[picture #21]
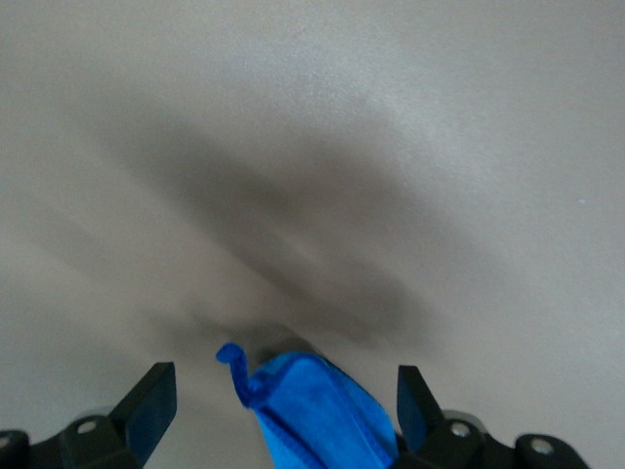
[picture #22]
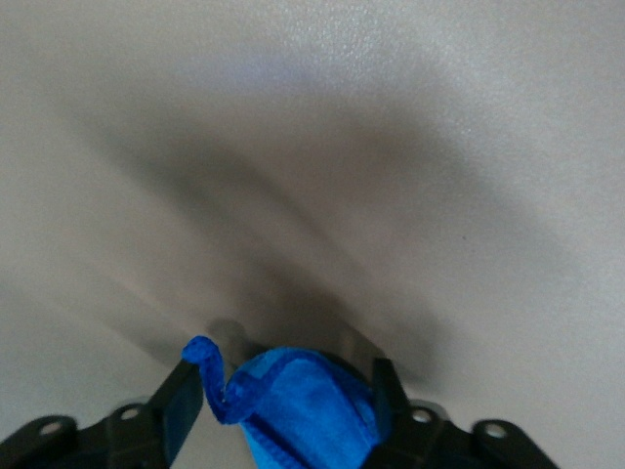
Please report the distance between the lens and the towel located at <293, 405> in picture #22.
150 mm
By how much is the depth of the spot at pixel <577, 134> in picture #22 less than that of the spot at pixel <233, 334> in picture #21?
76 mm
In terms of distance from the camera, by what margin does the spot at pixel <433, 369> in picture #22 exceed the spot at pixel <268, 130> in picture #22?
26 mm
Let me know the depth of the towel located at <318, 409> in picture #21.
195 mm
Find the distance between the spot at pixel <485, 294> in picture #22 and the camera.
138 mm
